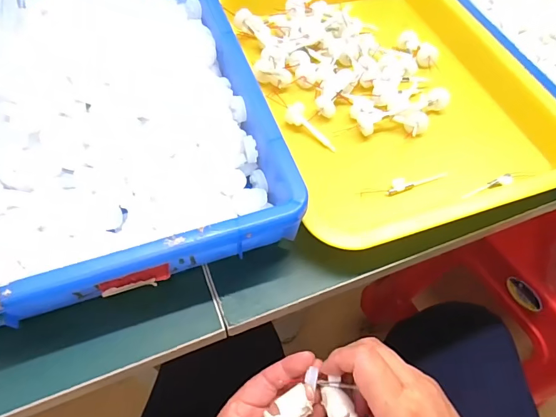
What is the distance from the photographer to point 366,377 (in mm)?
262

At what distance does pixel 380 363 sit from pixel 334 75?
0.834 ft

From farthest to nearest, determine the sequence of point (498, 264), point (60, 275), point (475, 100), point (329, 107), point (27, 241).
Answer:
point (498, 264) > point (475, 100) > point (329, 107) > point (27, 241) > point (60, 275)

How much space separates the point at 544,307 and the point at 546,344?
0.203 feet

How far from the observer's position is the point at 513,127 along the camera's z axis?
374 millimetres

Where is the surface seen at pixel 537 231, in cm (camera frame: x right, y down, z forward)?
(37.8, 3.3, 57.9)

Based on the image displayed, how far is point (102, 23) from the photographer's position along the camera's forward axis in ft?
1.209

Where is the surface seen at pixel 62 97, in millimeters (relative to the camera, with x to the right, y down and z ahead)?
(-171, -88, 317)

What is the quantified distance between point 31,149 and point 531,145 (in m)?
0.420

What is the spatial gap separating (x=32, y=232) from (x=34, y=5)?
22.3cm

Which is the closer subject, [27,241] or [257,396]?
[27,241]

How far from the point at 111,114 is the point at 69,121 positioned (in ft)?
0.103

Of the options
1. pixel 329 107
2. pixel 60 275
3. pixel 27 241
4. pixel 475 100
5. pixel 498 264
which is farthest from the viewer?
pixel 498 264

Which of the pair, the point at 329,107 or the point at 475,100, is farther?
the point at 475,100

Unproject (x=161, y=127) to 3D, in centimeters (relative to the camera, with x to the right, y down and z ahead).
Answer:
(-9.4, -6.5, 32.3)

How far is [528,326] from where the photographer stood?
0.605 m

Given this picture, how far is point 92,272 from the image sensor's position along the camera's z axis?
23.1 cm

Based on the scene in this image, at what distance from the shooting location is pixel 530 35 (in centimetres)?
43.4

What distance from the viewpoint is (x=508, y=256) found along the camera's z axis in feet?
1.978

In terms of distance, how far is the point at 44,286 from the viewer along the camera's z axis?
0.736ft

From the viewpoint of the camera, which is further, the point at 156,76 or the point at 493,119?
the point at 493,119

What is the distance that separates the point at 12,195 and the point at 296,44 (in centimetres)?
28.3

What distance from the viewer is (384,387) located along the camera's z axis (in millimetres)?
255
